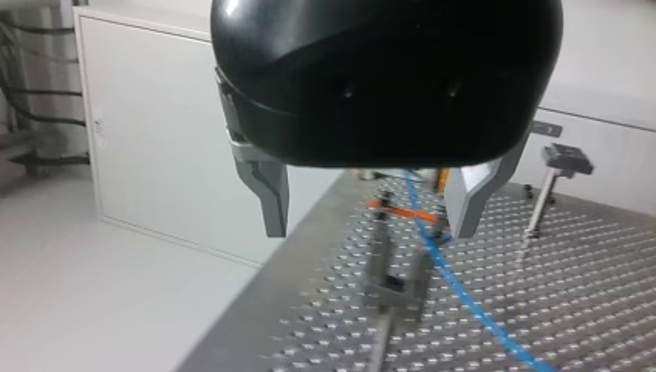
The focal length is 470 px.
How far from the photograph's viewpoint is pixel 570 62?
3.881ft

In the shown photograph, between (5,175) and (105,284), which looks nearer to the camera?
(105,284)

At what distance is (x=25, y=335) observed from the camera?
4.039ft

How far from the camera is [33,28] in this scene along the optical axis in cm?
171.0

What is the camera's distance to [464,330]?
1.299ft

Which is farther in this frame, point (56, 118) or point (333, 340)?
point (56, 118)

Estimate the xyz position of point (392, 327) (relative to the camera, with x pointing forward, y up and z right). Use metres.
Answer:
(0.238, -0.066, 0.031)

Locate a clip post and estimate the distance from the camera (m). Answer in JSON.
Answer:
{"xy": [393, 287], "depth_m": 0.226}

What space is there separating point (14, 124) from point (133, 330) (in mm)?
1090

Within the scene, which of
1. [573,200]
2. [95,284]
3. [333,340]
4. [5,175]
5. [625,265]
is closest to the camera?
[333,340]

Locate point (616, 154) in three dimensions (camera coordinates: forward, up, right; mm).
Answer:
(1064, 95, 642)

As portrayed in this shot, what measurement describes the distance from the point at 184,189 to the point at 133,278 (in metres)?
0.317

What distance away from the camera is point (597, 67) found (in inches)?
45.93

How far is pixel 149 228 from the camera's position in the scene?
5.479ft

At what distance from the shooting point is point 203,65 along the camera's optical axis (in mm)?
1349

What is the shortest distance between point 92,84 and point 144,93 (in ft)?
0.642

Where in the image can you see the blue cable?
(451, 279)

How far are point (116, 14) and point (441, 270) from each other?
1320 mm

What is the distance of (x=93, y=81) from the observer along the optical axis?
1491mm
